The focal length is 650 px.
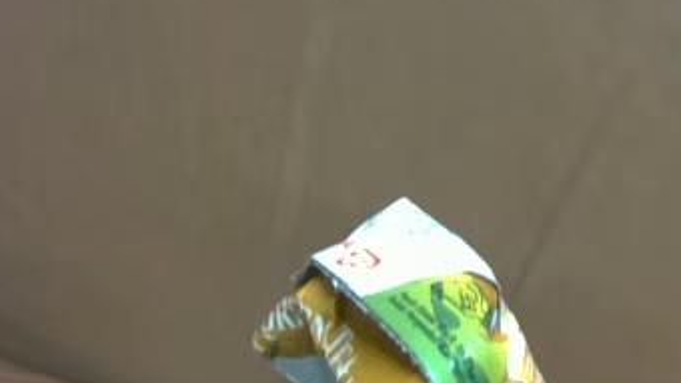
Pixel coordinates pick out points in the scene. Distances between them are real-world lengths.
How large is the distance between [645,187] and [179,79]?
0.785ft

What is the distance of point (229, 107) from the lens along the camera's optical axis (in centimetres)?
34.9

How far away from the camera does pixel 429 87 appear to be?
302 mm

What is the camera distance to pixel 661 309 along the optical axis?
1.059 ft

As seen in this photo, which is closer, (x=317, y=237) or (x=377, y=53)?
(x=377, y=53)

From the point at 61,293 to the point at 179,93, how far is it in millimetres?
214

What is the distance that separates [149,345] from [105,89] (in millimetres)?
204

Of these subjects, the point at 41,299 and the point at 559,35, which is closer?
the point at 559,35

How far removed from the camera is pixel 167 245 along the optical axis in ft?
1.385

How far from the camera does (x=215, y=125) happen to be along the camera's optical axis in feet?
1.177

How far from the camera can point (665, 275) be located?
0.311 metres

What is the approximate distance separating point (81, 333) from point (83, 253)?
0.087 m

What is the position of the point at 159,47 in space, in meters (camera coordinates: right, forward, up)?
(-0.090, 0.345, 0.072)

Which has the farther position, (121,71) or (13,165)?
(13,165)

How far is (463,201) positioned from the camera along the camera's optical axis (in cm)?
32.8

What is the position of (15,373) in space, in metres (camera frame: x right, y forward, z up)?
(-0.251, 0.535, -0.143)

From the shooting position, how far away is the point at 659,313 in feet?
1.066

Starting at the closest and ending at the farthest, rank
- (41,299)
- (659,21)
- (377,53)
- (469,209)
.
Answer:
(659,21) → (377,53) → (469,209) → (41,299)

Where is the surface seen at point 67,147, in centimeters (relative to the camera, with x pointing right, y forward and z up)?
(-15.9, 40.7, 2.5)

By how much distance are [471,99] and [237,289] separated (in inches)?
8.11

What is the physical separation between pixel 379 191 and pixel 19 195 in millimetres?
247

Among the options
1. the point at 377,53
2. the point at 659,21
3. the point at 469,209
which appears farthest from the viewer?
the point at 469,209

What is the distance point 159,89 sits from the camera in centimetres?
35.9
